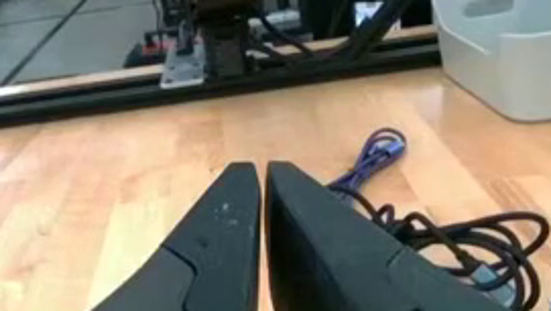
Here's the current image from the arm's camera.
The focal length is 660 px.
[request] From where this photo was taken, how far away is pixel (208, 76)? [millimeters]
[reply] About 765 mm from the camera.
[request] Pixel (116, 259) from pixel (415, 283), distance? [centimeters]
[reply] It's about 42.3 cm.
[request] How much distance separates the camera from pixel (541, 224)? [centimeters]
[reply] I'd say 44.3 cm.
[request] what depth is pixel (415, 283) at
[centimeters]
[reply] Maybe 7.0 cm.
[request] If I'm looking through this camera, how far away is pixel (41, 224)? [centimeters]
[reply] I'd say 52.9 cm.
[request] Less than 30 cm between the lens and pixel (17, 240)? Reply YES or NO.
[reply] NO
